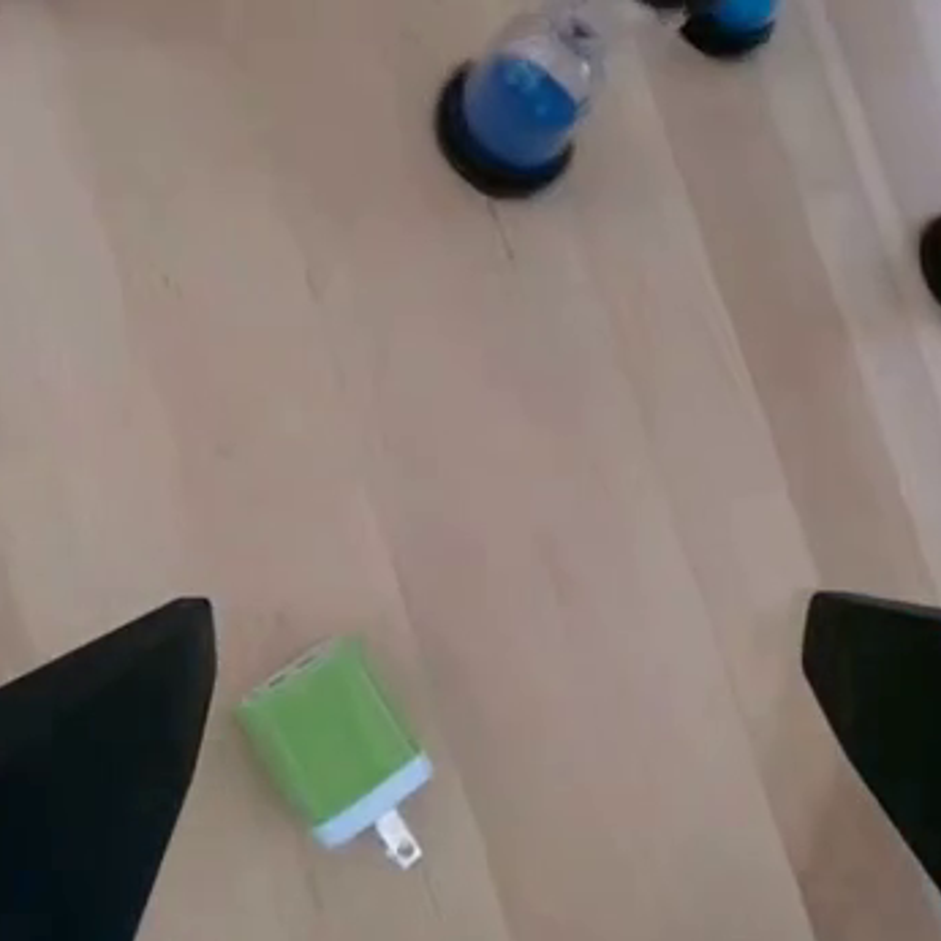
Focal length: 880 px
Q: If the hand keeps moving straight where it points, how far until the fingertips are level with the small green block located at (327, 741), in cm? Use a full sentence.
A: The along-axis distance from the fingertips to the small green block located at (327, 741) works out to 7.2 cm.
Q: Sideways, where's the small green block located at (327, 741) compared to the fingertips, in cm? Use a full sentence.
A: The side offset from the fingertips to the small green block located at (327, 741) works out to 3.6 cm left.
